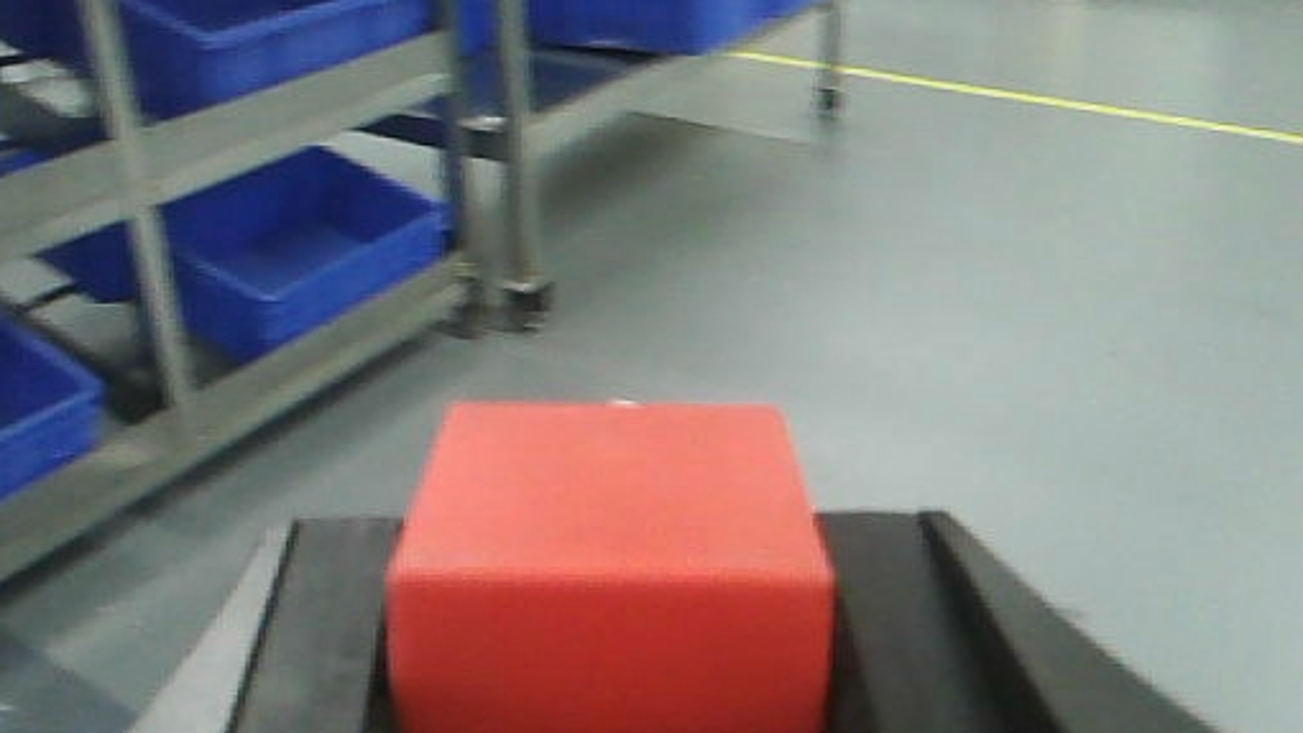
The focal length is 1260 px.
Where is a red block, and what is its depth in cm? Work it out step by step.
Pixel: (614, 575)
Edge pixels: (392, 658), (829, 658)
Span in the image = 829 - 392 = 437 px
Real span ≈ 3.1 cm
Distance from the camera = focal length × real span / span in the image = 1260 × 3.1 / 437 = 8.9 cm
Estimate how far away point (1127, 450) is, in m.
1.93
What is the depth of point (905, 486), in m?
1.89
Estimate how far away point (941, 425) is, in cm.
201.7
